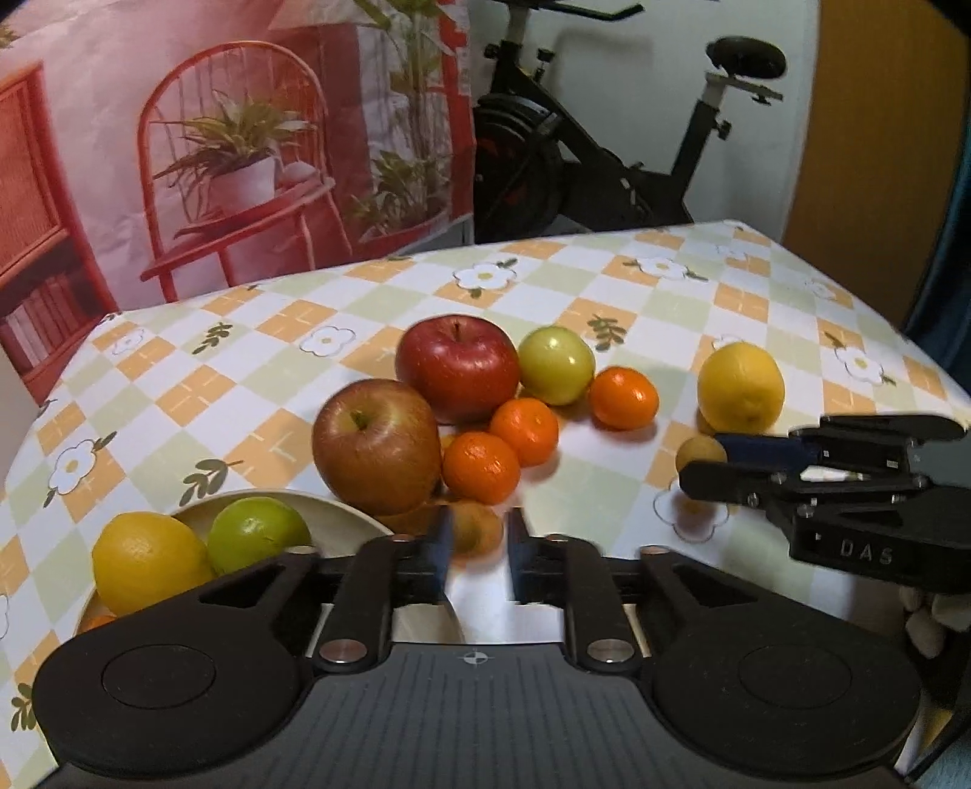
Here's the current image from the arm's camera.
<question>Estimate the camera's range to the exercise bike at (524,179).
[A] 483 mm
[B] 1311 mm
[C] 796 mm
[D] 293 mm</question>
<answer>B</answer>
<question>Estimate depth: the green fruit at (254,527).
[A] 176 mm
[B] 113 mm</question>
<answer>A</answer>
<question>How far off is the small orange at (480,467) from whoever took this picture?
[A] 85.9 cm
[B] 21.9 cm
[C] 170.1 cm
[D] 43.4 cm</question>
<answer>B</answer>
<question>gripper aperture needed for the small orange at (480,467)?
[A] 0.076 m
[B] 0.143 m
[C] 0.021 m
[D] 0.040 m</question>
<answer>D</answer>
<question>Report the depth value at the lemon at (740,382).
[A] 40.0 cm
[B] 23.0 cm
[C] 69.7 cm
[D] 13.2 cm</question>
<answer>B</answer>
